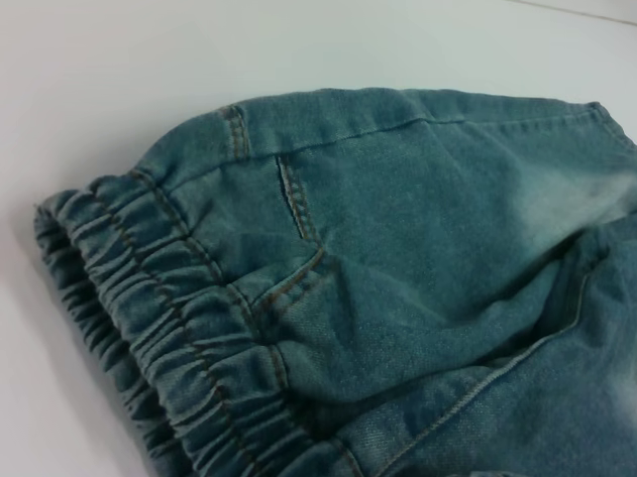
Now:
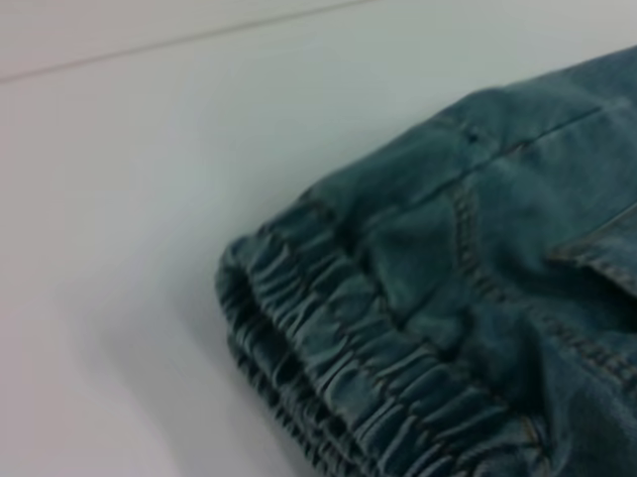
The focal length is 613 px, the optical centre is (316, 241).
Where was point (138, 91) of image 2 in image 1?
out of view
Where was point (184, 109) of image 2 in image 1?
out of view
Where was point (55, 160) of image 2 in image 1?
out of view
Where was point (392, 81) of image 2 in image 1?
[255, 18]
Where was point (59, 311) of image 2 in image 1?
out of view
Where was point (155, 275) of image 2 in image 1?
out of view
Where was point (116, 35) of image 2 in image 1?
out of view
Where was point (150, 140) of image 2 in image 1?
out of view
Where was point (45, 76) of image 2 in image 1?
out of view
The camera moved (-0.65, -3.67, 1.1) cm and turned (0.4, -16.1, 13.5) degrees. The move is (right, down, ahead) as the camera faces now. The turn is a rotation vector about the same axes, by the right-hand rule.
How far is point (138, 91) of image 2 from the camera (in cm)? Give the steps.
Match in image 1: out of view, so can't triangulate
Estimated depth: about 31.5 cm
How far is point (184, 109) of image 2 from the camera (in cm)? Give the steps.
Match in image 1: out of view, so can't triangulate
Estimated depth: about 31.1 cm
